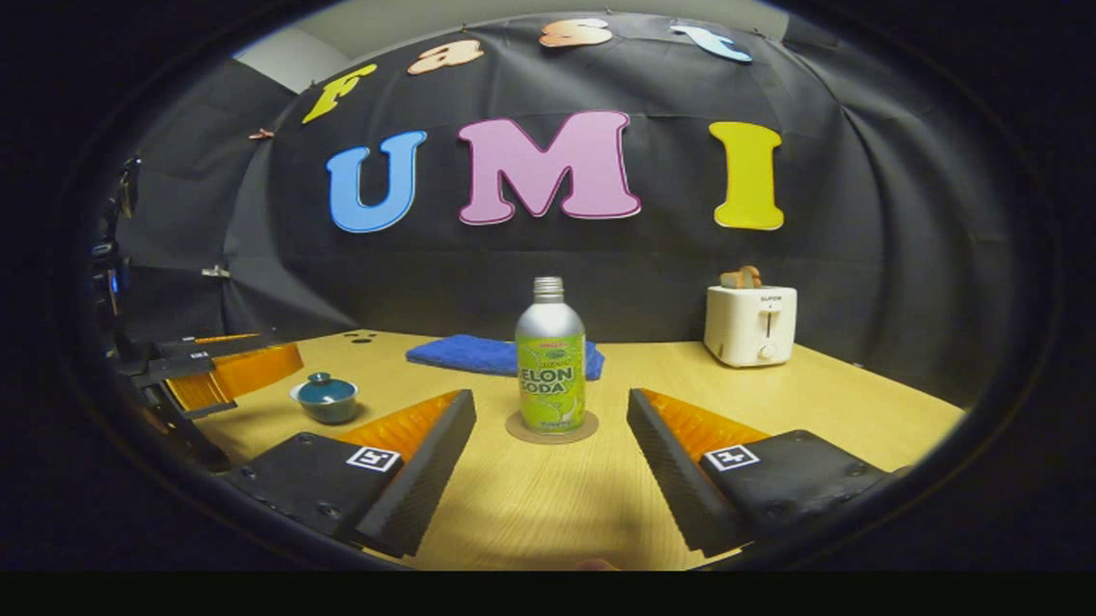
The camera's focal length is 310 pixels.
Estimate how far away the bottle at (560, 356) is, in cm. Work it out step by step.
Real span: about 6.4 cm
Edges: (516, 356), (585, 356)
Span in the image = 585 - 516 = 69 px
Depth = focal length * real span / span in the image = 310 * 6.4 / 69 = 28.8 cm
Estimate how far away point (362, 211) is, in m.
0.617
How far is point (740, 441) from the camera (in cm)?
8.1
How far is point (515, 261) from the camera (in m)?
0.621
